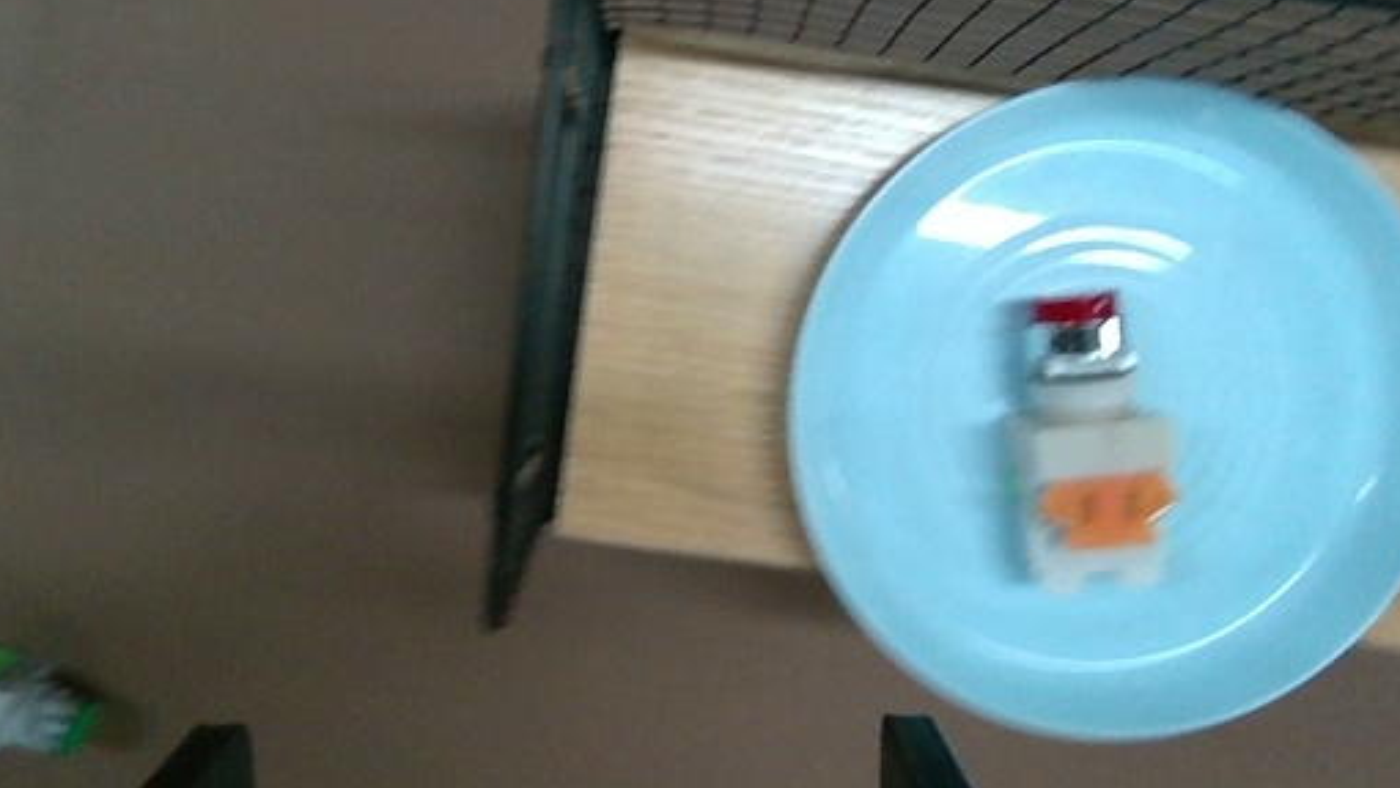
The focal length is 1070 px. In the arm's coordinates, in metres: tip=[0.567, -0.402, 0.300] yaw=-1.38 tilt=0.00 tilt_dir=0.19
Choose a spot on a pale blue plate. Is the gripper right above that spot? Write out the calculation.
Pale blue plate: pixel (1275, 275)
Spot straight below the gripper: (603, 525)
Gap right in the image ≈ 0.186 m
Gap up in the image ≈ 0.066 m
Image right, in the arm's axes = (cos(yaw), sin(yaw)) = (cos(-1.38), sin(-1.38)) = (0.190, -0.982)
Image up, in the arm's axes = (-sin(yaw), cos(yaw)) = (0.982, 0.190)
Move = gap right * image right + gap up * image up = 0.186 * (0.190, -0.982) + 0.066 * (0.982, 0.190) = (0.100, -0.170) m
New position = tip + move = (0.567, -0.402) + (0.100, -0.170) = (0.667, -0.572) m
Length of the move = sqrt(0.100^2 + (-0.170)^2) = 0.197 m
Lined up (within 0.02 m)? 0.197 >= 0.02, so no
